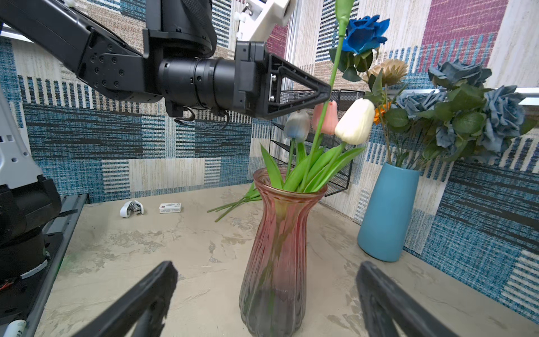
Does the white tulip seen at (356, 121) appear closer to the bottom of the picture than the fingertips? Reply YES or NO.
NO
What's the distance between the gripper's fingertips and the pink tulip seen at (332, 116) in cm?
21.0 centimeters
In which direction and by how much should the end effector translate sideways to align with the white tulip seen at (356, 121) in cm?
Right: 9.7 centimeters
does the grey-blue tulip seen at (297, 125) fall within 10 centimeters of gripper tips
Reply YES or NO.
NO
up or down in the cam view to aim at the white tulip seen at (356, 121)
Up
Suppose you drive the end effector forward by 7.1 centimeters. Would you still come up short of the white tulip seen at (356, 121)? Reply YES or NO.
YES
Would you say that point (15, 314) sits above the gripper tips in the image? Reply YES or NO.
NO
